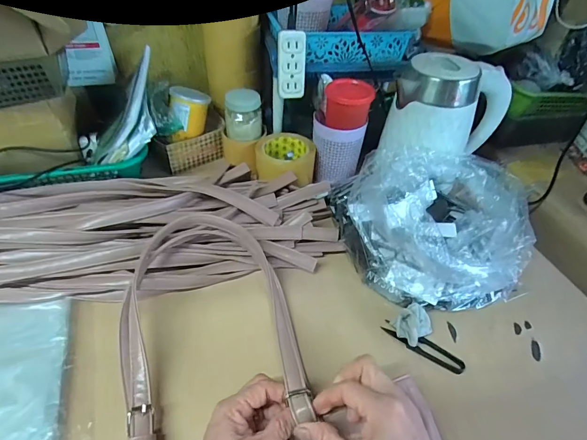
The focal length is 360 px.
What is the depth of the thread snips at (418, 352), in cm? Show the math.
Opposite edges: (381, 326), (463, 371)
True span ~ 11.3 cm
Span in pixels = sqrt((463 - 381)**2 + (371 - 326)**2) = 94 px
Distance = focal length * true span / span in pixels = 360 * 11.3 / 94 = 43.3 cm
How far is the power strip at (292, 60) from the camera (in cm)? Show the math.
Opposite edges: (292, 30), (292, 98)
True span ~ 10.8 cm
Span in pixels = 98 - 30 = 68 px
Distance = focal length * true span / span in pixels = 360 * 10.8 / 68 = 57.2 cm
